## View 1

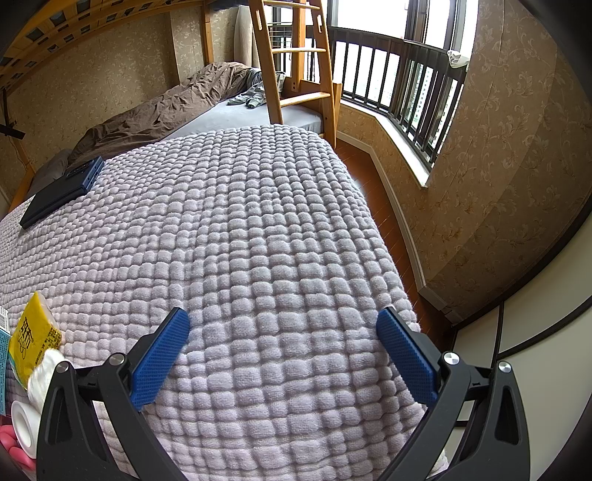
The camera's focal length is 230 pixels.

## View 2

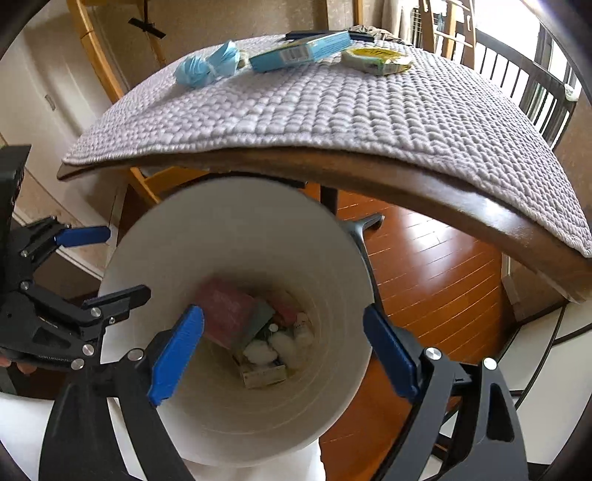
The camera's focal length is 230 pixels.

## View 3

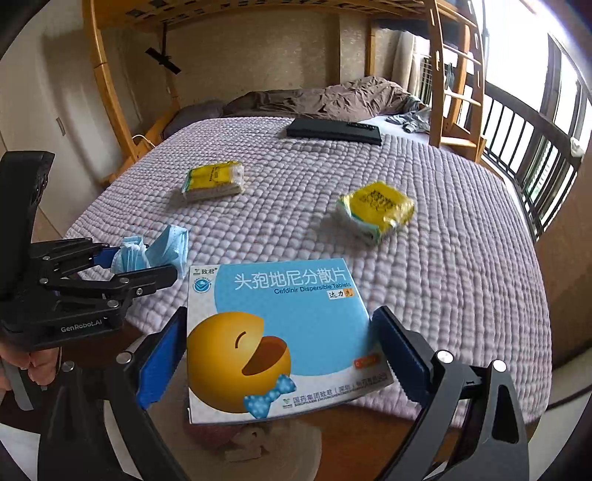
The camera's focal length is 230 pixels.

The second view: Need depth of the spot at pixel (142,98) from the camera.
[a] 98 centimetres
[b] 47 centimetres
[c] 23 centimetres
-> [c]
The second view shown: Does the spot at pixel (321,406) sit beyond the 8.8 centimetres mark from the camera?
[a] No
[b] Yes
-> [b]
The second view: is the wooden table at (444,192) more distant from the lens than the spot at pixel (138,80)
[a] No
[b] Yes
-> [a]
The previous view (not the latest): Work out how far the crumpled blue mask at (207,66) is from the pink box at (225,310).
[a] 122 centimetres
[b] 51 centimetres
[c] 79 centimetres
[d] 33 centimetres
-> [d]
